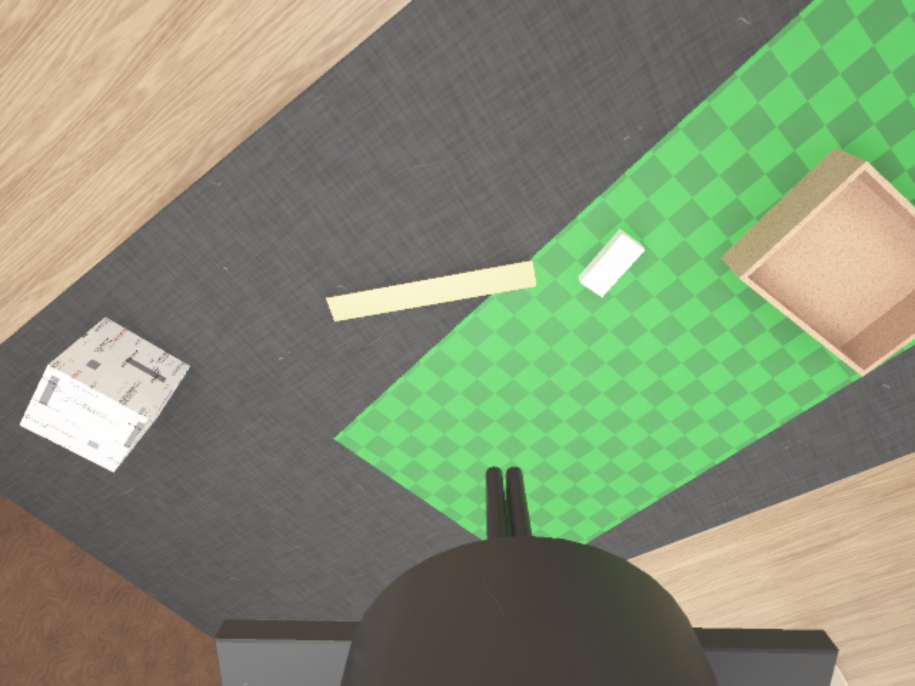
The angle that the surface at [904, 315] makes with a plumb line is 0 deg.
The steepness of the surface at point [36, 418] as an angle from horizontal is 0 deg.
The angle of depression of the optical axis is 59 deg.
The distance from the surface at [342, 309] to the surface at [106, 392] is 8.0 inches.
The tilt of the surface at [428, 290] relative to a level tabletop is 0 deg.
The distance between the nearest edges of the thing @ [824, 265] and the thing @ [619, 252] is 2.6 inches.
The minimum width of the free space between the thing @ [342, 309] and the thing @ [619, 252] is 1.4 inches.
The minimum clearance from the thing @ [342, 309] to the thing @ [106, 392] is 6.2 inches.
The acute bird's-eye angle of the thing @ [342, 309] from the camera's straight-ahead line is 73 deg.
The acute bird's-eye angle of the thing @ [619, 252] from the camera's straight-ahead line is 29 deg.
